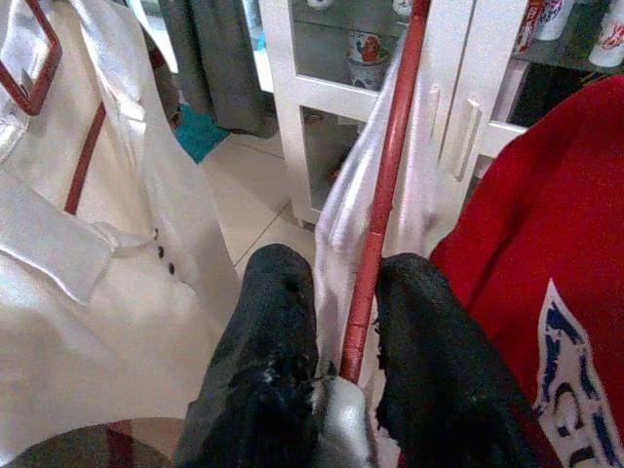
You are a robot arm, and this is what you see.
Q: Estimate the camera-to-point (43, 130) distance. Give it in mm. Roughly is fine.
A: ~228 mm
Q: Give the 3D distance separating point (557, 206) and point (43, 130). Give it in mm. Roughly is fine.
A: ~294 mm
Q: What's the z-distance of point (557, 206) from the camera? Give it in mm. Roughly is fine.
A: ~210 mm
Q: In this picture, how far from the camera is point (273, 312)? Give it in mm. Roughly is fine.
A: ~68 mm
